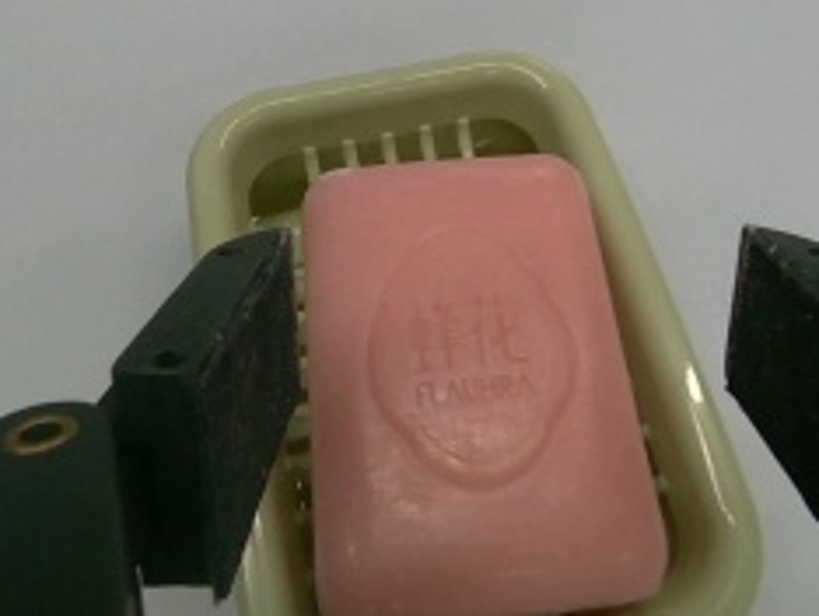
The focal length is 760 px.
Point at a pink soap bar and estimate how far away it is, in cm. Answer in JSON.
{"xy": [488, 509], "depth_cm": 11.3}
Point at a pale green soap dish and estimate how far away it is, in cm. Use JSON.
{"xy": [481, 106], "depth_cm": 16.9}
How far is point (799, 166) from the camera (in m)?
0.193
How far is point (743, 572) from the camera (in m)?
0.120
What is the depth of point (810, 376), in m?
0.081
